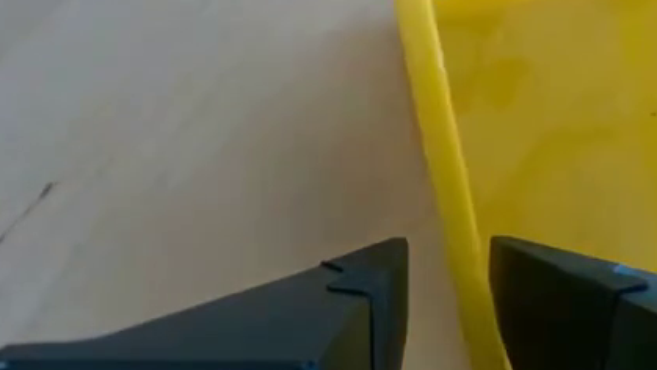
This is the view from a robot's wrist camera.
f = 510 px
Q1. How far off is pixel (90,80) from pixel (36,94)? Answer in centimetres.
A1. 1.2

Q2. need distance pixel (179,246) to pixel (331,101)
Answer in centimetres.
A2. 5.2

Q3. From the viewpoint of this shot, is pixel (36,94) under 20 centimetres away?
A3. Yep

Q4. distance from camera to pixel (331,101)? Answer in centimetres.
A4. 13.1

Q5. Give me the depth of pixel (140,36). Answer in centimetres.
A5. 12.6

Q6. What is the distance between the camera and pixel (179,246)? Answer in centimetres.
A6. 13.0

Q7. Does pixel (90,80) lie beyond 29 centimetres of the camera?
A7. Nope

